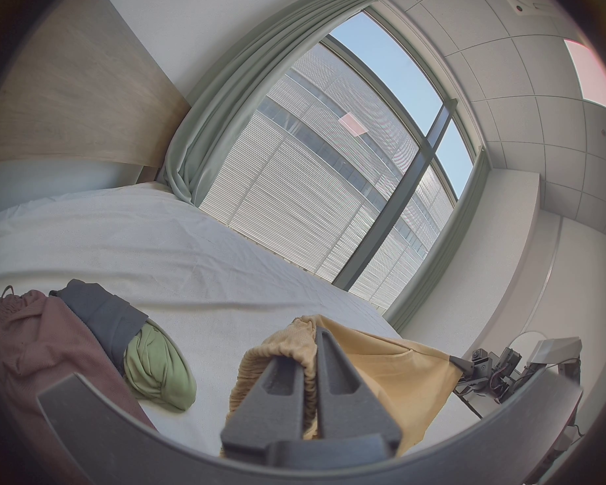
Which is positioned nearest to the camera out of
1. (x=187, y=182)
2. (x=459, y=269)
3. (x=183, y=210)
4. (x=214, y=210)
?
(x=183, y=210)

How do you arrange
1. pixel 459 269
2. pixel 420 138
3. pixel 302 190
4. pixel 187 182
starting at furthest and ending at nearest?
1. pixel 459 269
2. pixel 420 138
3. pixel 302 190
4. pixel 187 182

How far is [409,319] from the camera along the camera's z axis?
1728 millimetres

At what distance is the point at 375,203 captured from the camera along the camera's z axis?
1.439m

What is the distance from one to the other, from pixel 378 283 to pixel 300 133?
1509 mm

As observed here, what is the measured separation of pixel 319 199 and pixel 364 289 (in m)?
0.963

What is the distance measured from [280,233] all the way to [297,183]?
38.2cm

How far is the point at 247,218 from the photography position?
3.744ft

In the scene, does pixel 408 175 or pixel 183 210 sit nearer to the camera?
pixel 183 210

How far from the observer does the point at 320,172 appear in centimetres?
119.5

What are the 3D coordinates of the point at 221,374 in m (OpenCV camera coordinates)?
(-0.147, 0.235, 0.240)

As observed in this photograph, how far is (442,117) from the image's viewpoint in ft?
4.237

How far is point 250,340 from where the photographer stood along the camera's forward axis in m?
0.361

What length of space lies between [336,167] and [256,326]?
119.1cm

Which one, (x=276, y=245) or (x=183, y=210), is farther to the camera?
(x=276, y=245)

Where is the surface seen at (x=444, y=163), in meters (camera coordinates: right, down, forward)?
(1.589, -0.883, 1.462)

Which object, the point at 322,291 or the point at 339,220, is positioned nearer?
the point at 322,291

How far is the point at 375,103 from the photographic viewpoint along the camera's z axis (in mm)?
1140

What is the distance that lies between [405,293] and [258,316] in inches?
67.77

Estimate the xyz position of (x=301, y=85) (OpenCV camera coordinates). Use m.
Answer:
(-0.012, -1.104, 0.934)

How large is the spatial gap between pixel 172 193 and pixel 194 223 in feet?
0.935

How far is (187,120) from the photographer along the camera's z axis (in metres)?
0.653

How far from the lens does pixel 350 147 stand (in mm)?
1201
